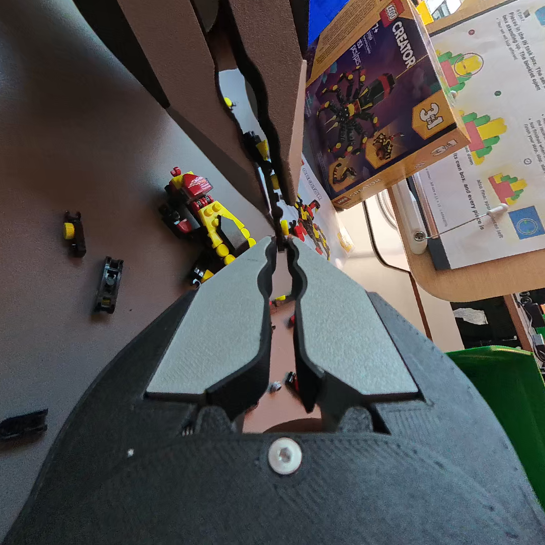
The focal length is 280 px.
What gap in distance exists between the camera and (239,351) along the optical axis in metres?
0.075

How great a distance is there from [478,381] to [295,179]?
1.586 ft

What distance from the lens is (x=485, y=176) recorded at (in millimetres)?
292

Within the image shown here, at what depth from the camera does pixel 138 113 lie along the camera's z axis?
0.184 meters

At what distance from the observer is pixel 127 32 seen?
0.105 m

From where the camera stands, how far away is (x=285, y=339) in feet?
0.707

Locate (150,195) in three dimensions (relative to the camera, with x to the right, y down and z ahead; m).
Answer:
(-0.074, -0.048, 0.174)

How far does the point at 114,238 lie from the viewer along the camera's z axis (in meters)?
0.153

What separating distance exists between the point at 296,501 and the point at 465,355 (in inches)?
11.29

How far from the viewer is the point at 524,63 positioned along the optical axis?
0.956 feet

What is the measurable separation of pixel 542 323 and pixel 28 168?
198.6 centimetres

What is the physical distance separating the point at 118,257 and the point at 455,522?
0.161 m

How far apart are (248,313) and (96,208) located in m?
0.116

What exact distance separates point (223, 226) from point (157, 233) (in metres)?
0.039

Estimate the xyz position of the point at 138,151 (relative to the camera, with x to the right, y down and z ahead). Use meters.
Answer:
(-0.083, -0.076, 0.176)

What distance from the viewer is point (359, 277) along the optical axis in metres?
0.323

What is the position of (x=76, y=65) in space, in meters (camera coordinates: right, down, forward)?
(-0.114, -0.121, 0.165)

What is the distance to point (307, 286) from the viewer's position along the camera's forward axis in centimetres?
9.8
